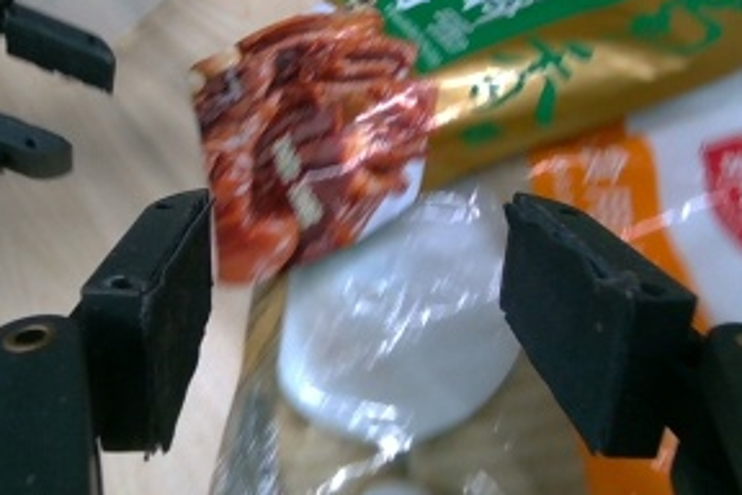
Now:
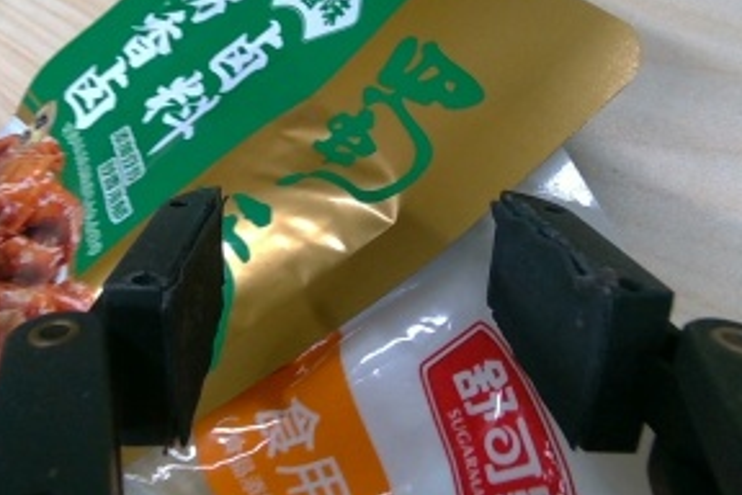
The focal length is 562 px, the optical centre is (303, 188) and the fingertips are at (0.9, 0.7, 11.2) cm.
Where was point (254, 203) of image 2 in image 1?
[578, 49]
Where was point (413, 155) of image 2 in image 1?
[705, 32]
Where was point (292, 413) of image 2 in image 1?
[606, 160]
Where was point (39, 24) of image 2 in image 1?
out of view
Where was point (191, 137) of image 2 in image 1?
[513, 17]
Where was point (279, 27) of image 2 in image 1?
out of view
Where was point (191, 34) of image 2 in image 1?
out of view
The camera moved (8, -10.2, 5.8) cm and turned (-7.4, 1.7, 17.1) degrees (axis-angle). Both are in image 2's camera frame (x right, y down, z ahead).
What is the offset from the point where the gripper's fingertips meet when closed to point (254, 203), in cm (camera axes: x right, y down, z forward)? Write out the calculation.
Match in image 1: (578, 49)
Lens distortion: small
Without the rotation = (578, 49) rotated by (7.4, -1.7, -17.1) degrees = (505, -104)
Parallax in y = -104 − 203 = -307 px
Pixels from centre = -104 − 188 = -292 px
Depth = (focal length × move down − pixels from centre × move ahead) / parallax = (562 × (-10.2) − (-292) × 5.8) / (-307) = (-5732.4 − (-1693.6)) / (-307) = -4038.8 / (-307) = 13.2 cm
Right of the camera = (x − centre x) × depth / focal length = (254 − 303) × 13.2 / 562 = -1.2 cm
Down from the camera = (y − centre y) × depth / focal length = (203 − 188) × 13.2 / 562 = 0.4 cm
Offset = (right, down, depth) − fingertips = (-1.2, 0.4, 13.2) − (0.9, 0.7, 11.2) = (-2.1, -0.3, 2.0) cm
Is that point where the fingertips would close? no
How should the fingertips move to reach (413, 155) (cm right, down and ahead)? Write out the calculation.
Match in image 1: (705, 32)
Lens distortion: small
Without the rotation = (705, 32) rotated by (7.4, -1.7, -17.1) degrees = (627, -161)
Parallax in y = -161 − 155 = -316 px
Pixels from centre = -161 − 188 = -349 px
Depth = (focal length × move down − pixels from centre × move ahead) / parallax = (562 × (-10.2) − (-349) × 5.8) / (-316) = (-5732.4 − (-2024.2)) / (-316) = -3708.2 / (-316) = 11.7 cm
Right of the camera = (x − centre x) × depth / focal length = (413 − 303) × 11.7 / 562 = 2.3 cm
Down from the camera = (y − centre y) × depth / focal length = (155 − 188) × 11.7 / 562 = -0.7 cm
Offset = (right, down, depth) − fingertips = (2.3, -0.7, 11.7) − (0.9, 0.7, 11.2) = (1.4, -1.4, 0.5) cm
Is that point where the fingertips would close? maybe
